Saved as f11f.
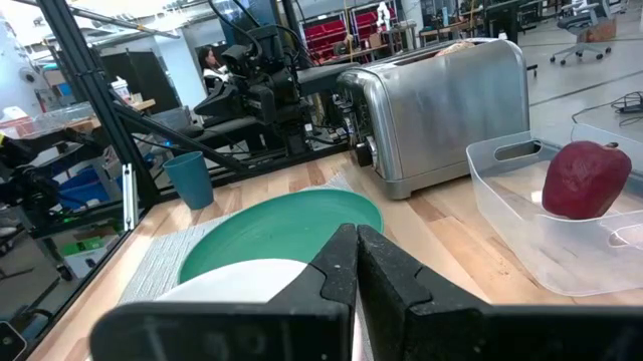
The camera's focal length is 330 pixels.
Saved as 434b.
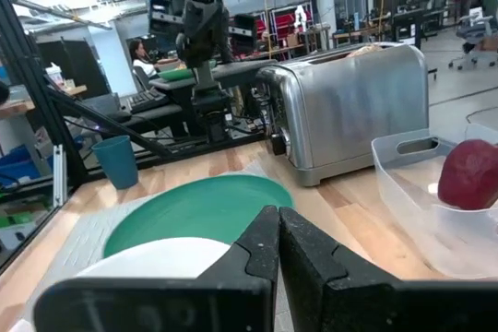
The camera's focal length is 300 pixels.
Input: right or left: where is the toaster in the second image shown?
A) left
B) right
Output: B
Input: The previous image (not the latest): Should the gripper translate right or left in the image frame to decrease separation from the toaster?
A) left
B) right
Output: B
